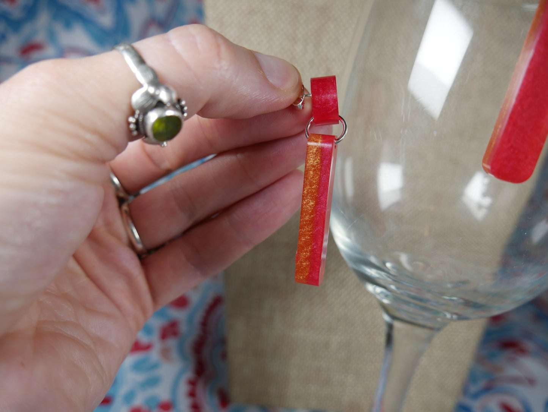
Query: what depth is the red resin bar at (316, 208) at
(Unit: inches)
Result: Depth: 6.9 in.
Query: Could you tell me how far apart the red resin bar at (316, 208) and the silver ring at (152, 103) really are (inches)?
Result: They're about 1.7 in apart.
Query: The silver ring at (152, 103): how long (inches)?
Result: 0.9 in end to end.
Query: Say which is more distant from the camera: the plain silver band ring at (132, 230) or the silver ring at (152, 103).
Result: The plain silver band ring is deeper.
